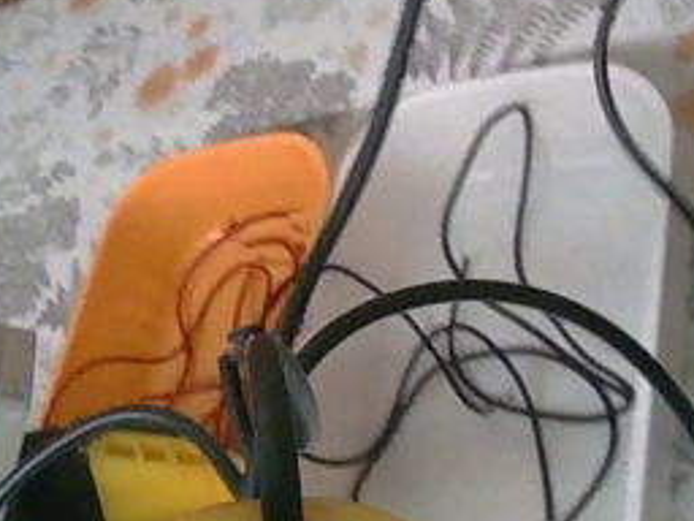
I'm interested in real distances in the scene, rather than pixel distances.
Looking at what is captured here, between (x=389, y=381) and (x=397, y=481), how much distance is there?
4.9 cm

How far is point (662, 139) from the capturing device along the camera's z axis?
1.412 feet

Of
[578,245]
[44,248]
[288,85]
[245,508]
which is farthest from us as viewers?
[44,248]

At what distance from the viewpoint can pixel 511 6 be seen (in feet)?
1.97

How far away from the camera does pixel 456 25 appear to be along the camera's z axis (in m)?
0.62

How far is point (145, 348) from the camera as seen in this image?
611 mm

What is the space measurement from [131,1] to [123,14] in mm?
15

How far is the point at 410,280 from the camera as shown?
0.55 m

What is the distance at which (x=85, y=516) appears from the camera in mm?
340

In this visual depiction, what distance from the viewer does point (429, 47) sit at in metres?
0.62

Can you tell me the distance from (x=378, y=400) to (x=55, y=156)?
387mm

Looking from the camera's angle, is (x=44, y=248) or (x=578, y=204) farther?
(x=44, y=248)

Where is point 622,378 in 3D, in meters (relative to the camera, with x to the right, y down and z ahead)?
(0.114, 0.048, 0.459)

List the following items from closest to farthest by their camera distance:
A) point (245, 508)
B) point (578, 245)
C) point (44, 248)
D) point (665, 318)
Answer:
point (245, 508) < point (665, 318) < point (578, 245) < point (44, 248)

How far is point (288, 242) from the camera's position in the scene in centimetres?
60.0

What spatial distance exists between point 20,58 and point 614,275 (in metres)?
0.60

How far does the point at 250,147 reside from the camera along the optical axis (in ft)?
1.85

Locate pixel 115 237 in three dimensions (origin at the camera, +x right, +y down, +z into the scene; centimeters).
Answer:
(-13.3, -1.4, 60.2)

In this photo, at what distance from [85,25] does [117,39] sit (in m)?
0.06

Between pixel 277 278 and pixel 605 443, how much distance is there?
0.21m

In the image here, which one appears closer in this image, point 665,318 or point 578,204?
point 665,318

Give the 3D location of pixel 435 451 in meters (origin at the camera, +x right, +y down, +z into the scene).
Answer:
(0.039, 0.086, 0.497)
